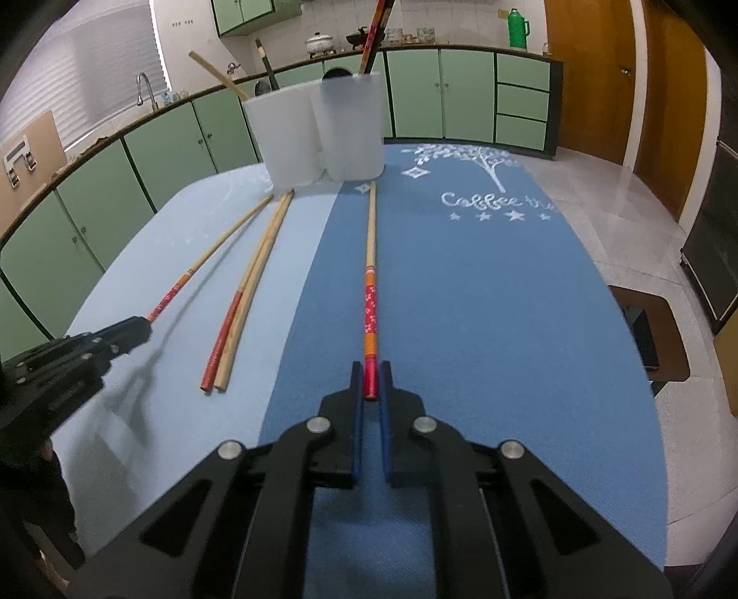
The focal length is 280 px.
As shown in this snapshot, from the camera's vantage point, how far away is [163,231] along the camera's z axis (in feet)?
1.035

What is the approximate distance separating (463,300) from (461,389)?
0.060 metres

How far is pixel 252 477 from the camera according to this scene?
0.199ft

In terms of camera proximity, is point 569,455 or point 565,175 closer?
point 569,455

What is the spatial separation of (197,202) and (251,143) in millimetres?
1795

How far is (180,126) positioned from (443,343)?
70.09 inches

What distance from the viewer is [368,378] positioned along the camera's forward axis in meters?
0.128

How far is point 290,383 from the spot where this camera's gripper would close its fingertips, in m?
0.048

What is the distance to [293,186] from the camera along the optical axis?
31.8 centimetres

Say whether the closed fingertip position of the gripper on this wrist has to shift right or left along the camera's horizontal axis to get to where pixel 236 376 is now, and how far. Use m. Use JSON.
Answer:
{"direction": "left", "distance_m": 0.081}

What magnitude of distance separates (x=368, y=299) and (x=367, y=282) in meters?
0.015

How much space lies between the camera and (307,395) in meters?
0.140

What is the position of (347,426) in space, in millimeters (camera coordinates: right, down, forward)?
(-7, 38, 79)

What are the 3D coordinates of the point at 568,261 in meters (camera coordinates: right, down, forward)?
(0.154, -0.031, 0.179)

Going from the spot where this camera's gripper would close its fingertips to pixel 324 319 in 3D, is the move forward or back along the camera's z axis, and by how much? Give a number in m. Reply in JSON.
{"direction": "forward", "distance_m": 0.044}

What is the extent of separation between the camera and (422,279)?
0.607ft

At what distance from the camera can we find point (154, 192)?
1108 mm

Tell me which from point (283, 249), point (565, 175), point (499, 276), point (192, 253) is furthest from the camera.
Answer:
point (565, 175)

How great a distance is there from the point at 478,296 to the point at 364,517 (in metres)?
0.140

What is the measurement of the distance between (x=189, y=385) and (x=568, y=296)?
258 mm

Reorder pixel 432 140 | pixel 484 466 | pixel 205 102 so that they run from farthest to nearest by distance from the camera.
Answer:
pixel 432 140
pixel 205 102
pixel 484 466

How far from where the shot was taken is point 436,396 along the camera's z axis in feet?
0.428

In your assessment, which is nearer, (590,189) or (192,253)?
(192,253)

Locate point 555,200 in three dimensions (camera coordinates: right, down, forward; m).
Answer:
(0.975, -0.531, 1.185)

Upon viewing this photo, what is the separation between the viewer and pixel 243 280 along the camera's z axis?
20.3 cm

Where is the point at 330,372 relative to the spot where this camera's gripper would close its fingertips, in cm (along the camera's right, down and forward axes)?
(-2.2, 0.1, 1.8)

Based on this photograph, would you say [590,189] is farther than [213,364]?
Yes
